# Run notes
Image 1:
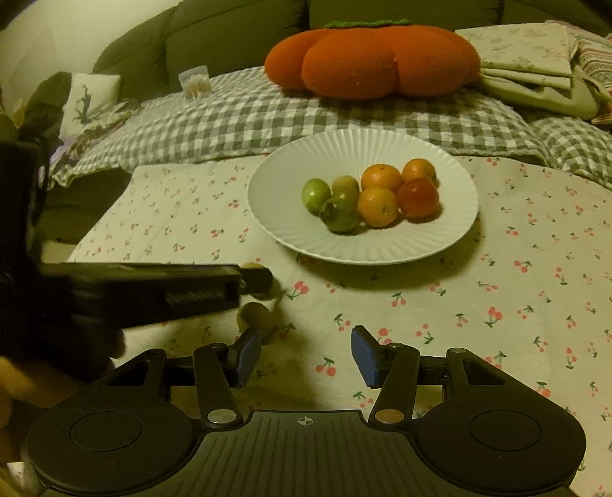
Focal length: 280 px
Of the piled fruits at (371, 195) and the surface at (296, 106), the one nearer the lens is the piled fruits at (371, 195).
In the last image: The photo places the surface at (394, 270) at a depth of 213mm.
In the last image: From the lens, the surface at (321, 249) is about 198mm away.
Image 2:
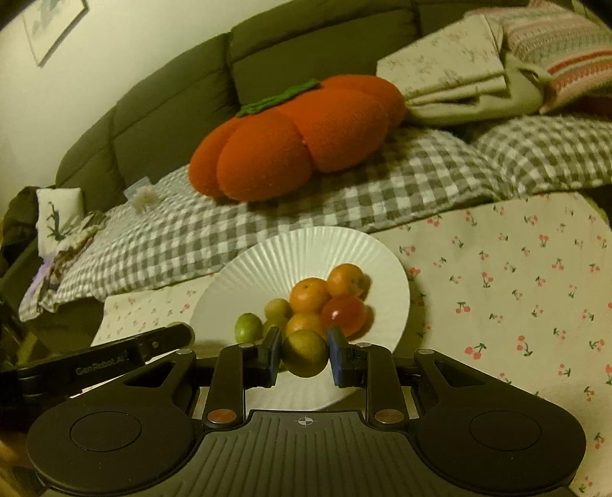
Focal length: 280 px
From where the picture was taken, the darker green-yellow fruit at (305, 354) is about 121mm away.
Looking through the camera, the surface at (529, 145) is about 274mm away.
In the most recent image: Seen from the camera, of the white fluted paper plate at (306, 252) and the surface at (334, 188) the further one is the surface at (334, 188).
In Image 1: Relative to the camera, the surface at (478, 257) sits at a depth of 208mm.
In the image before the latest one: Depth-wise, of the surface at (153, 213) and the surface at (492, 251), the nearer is the surface at (492, 251).
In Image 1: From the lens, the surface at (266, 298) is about 219mm away.
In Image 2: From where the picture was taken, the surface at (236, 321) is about 277mm away.
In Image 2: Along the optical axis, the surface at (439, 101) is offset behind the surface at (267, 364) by 293mm.
